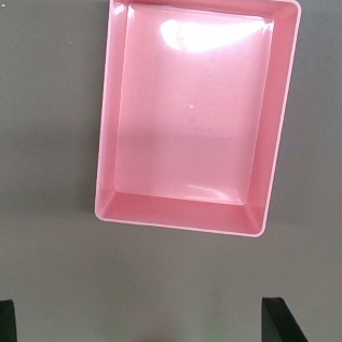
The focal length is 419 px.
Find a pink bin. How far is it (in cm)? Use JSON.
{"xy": [191, 213], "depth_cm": 63.7}
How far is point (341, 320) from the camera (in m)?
0.722
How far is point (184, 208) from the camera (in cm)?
65.3
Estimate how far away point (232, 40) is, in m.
0.623
